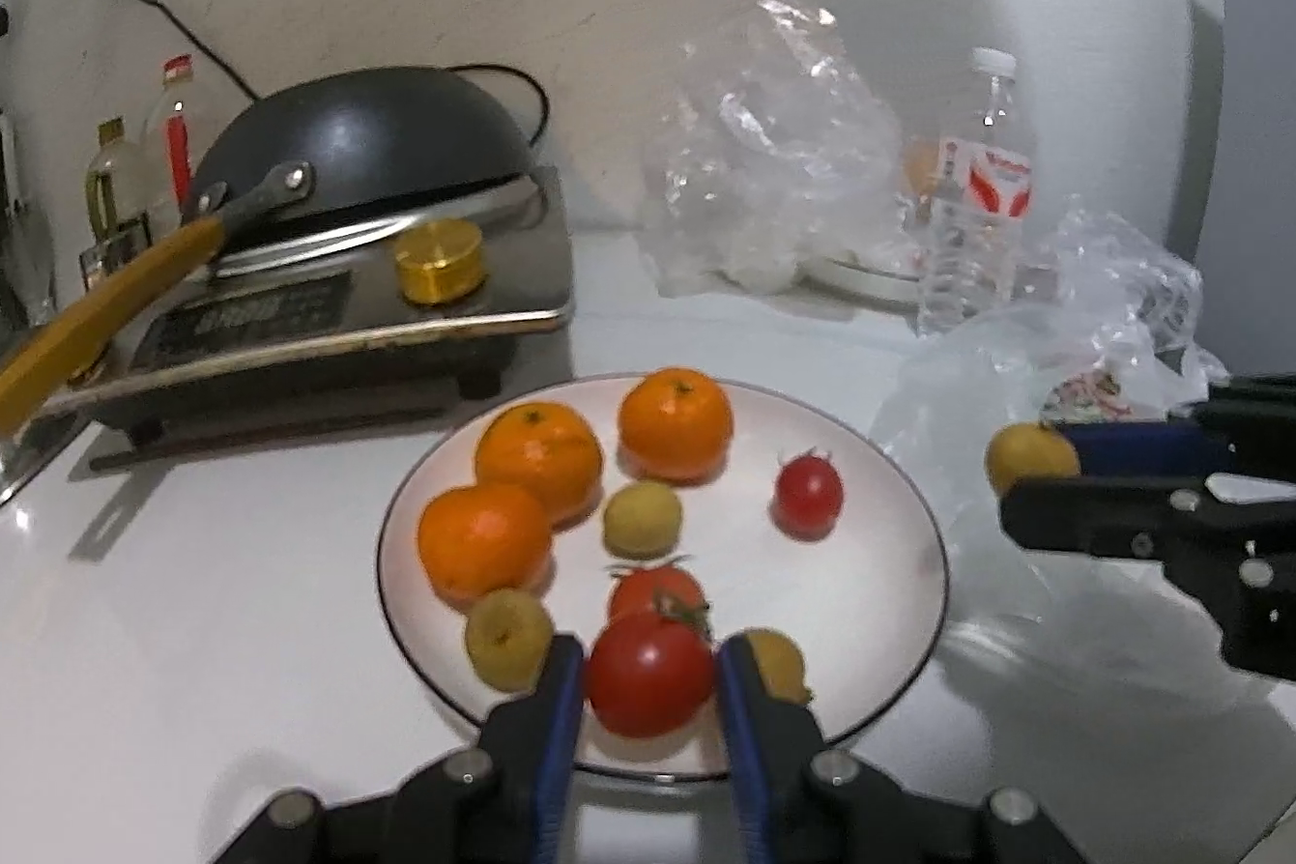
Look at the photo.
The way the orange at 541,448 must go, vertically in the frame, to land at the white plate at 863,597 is down.
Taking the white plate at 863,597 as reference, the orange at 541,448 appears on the left side in the photo.
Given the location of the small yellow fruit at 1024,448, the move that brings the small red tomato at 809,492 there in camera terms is 0.037 meters to the right, 0.009 meters up and 0.074 meters back.
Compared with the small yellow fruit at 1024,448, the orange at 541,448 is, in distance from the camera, farther.
